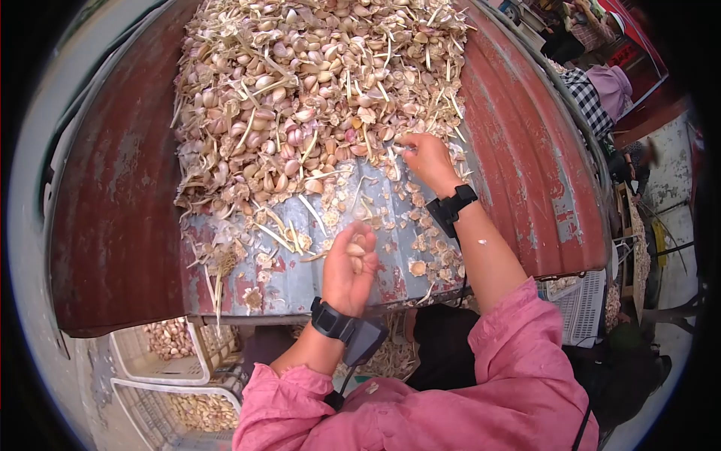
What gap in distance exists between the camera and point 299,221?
367mm

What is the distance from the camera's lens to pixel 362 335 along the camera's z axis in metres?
0.243

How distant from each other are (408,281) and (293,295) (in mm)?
186

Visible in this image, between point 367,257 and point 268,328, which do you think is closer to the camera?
point 367,257

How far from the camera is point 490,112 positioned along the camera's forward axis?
370 millimetres

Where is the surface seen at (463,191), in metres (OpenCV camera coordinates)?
(0.140, -0.045, 0.290)

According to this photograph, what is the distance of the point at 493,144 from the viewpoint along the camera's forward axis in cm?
38.0

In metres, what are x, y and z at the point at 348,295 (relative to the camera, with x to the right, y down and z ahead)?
(-0.014, 0.086, 0.275)

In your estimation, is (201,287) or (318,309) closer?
(318,309)

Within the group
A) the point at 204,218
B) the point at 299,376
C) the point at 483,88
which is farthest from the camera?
the point at 483,88

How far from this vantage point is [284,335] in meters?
0.347

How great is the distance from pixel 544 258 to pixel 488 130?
10.70 inches

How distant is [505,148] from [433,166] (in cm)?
18.1

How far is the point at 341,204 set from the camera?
0.390 metres

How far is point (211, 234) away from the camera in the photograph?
0.333 metres

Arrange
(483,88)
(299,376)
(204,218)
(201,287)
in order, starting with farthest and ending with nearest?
(483,88), (204,218), (201,287), (299,376)

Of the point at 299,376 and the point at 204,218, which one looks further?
the point at 204,218

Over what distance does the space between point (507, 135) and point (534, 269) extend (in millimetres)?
244

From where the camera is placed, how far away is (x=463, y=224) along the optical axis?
29.5 cm

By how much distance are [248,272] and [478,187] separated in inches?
18.39

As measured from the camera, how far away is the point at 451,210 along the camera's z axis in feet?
0.989

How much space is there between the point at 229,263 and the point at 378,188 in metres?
0.286

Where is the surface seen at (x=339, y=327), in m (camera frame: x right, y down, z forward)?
(-0.025, 0.123, 0.259)
